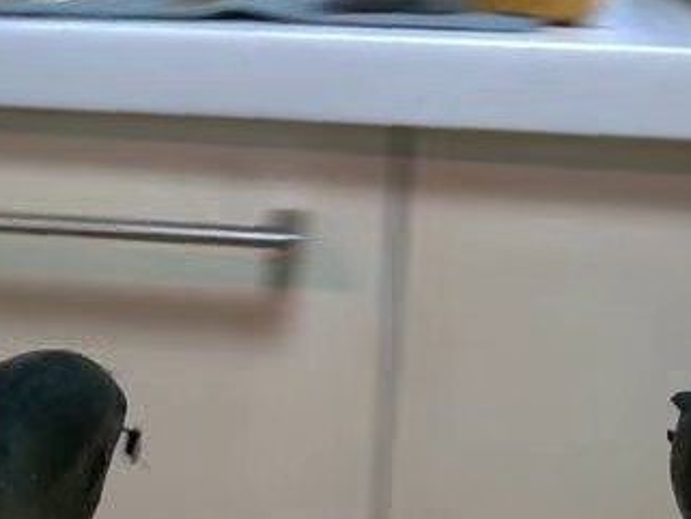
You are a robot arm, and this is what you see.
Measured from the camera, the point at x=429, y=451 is 47 centimetres away.
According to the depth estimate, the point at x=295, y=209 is 42 centimetres from the camera.
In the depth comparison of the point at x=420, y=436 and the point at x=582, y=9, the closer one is the point at x=582, y=9.
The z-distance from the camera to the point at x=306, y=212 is 42 centimetres.
